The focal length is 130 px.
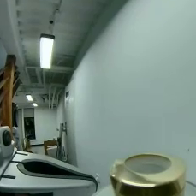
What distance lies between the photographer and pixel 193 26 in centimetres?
49.2

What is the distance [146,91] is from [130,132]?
296 mm

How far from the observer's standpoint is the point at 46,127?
720.0 cm

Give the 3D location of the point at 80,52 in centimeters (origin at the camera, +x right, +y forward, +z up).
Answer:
(-35.6, 278.5, 88.9)

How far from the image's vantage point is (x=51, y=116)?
24.178 feet

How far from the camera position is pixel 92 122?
161.2 cm

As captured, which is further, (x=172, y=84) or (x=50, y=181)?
(x=172, y=84)

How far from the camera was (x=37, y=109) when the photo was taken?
7.247m

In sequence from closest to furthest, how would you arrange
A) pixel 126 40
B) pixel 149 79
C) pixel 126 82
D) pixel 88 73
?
pixel 149 79 < pixel 126 82 < pixel 126 40 < pixel 88 73

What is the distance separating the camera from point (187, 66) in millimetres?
496

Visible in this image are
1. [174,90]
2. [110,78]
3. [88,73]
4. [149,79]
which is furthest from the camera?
[88,73]

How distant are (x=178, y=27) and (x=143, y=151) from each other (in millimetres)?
706

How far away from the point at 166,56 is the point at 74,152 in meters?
2.591

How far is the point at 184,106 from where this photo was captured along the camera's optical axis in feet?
1.549

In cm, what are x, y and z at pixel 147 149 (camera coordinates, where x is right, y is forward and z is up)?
(26.7, 65.0, -28.1)

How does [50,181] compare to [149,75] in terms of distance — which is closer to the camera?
[50,181]

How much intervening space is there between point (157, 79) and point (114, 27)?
37.22 inches

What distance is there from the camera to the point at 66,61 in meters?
3.568

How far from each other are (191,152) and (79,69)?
2447 millimetres

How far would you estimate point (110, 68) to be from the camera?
4.178 ft

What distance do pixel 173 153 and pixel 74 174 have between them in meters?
0.513

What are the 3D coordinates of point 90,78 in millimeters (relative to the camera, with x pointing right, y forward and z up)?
(-105, 1886, 262)
